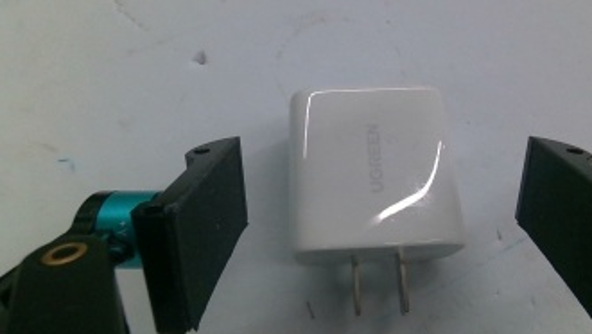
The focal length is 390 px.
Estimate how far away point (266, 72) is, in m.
0.151
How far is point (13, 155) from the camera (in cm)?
13.3
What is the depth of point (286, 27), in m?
0.160
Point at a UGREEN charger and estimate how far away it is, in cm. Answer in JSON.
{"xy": [375, 209], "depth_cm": 10.0}
